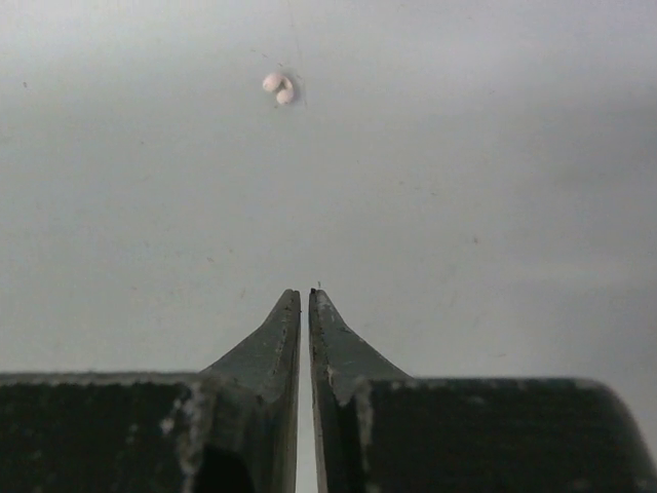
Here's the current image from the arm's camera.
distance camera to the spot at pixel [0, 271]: 31.7 cm
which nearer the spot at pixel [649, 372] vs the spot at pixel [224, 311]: the spot at pixel [224, 311]
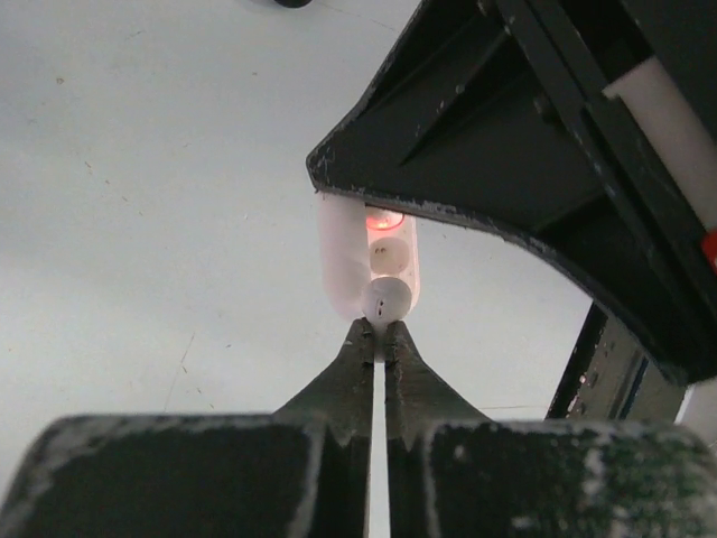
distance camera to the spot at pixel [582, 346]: 43.2 cm
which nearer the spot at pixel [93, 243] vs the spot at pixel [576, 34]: the spot at pixel [576, 34]
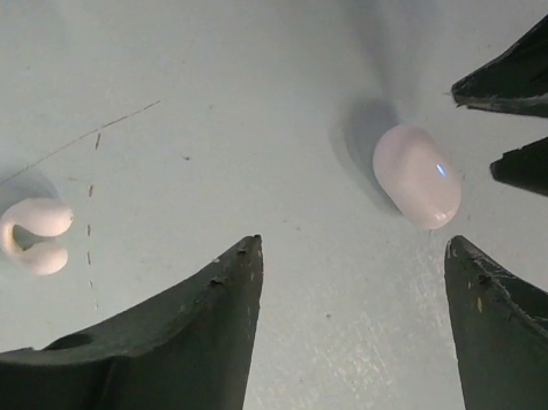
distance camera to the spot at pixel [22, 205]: 19.0 cm
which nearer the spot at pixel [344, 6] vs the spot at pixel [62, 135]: the spot at pixel [62, 135]
